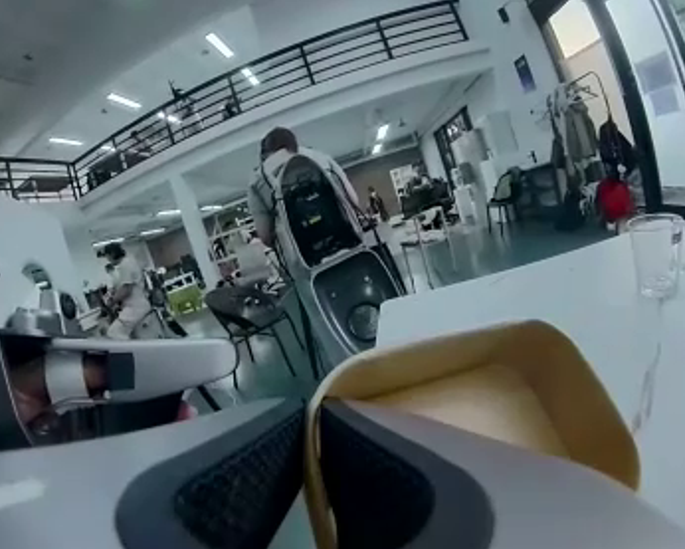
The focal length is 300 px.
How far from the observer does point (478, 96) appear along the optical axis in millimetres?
4390

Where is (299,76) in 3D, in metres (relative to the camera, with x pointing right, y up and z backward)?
(-0.646, 3.187, -4.218)

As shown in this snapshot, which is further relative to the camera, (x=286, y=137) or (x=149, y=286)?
(x=149, y=286)

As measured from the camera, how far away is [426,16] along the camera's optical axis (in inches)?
147.90

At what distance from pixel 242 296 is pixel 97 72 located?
204.79 inches

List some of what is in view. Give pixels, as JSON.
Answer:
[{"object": "white beak", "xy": [658, 256]}, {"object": "container", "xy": [495, 395]}]

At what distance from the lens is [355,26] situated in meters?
3.857

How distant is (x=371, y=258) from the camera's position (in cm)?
129.5

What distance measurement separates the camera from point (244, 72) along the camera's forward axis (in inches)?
165.56

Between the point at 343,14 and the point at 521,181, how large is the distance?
12.188ft

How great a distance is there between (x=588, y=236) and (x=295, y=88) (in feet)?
14.802

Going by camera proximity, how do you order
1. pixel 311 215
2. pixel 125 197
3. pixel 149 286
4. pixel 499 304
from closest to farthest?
pixel 499 304 → pixel 311 215 → pixel 149 286 → pixel 125 197

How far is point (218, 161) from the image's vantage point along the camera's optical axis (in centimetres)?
455.5

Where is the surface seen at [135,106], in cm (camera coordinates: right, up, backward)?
(-387.2, 316.1, -439.3)

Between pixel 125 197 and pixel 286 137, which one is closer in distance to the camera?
pixel 286 137

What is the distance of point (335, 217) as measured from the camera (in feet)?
4.140

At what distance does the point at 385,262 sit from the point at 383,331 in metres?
0.789

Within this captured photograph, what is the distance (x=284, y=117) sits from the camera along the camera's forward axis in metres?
4.189
